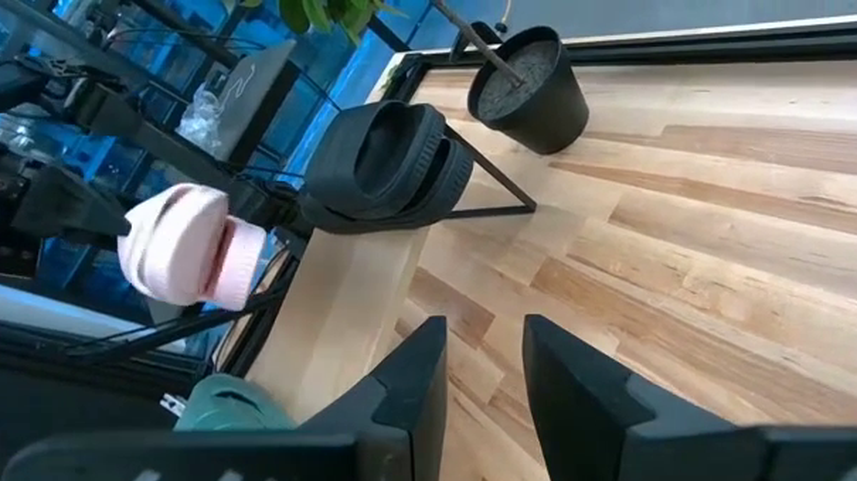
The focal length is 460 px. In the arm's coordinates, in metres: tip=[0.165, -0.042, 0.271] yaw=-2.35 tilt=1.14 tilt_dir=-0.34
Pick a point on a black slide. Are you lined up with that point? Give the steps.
Black slide: at (373, 156)
Going straight down, the gripper lands at: (776, 476)
Gap right in the image ≈ -0.148 m
Gap up in the image ≈ 0.214 m
Image right, in the arm's axes = (cos(yaw), sin(yaw)) = (cos(-2.35), sin(-2.35)) = (-0.703, -0.711)
Image up, in the arm's axes = (-sin(yaw), cos(yaw)) = (0.711, -0.703)
Move = gap right × image right + gap up × image up = -0.148 × (-0.703, -0.711) + 0.214 × (0.711, -0.703) = (0.256, -0.045) m
Target = tip + move = (0.165, -0.042) + (0.256, -0.045) = (0.421, -0.087) m
Distance to move = √(0.256² + (-0.045)²) = 0.260 m
Lined up (within 0.02 m)? 0.260 ≥ 0.02, so no
